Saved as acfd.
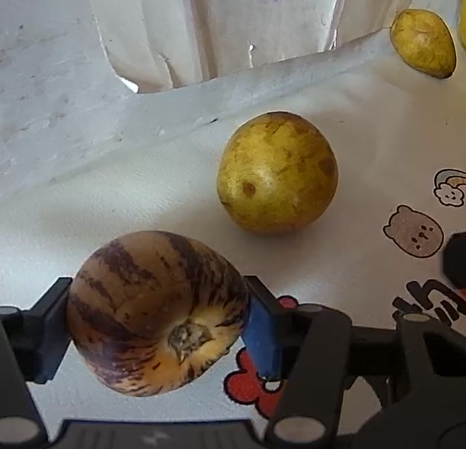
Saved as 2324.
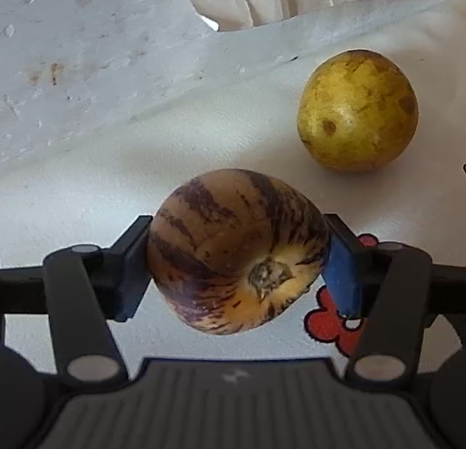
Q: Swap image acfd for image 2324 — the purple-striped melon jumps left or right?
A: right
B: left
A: A
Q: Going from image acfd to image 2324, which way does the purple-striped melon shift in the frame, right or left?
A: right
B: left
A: A
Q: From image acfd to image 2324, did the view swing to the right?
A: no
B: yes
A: A
